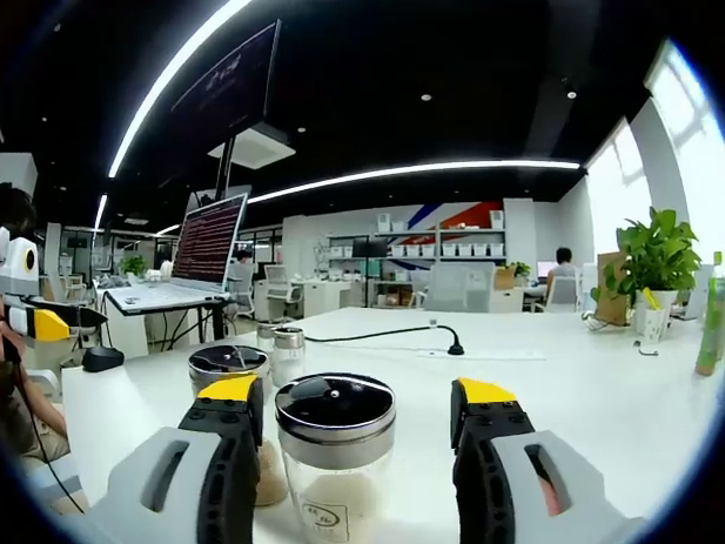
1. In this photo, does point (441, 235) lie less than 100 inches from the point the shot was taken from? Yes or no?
No
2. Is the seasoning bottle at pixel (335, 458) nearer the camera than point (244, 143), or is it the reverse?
The seasoning bottle at pixel (335, 458)
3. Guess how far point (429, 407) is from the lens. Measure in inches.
11.3 inches
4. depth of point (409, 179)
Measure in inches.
178.2 inches
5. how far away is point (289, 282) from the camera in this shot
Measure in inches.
147.9 inches
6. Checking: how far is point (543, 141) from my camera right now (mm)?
2457 millimeters
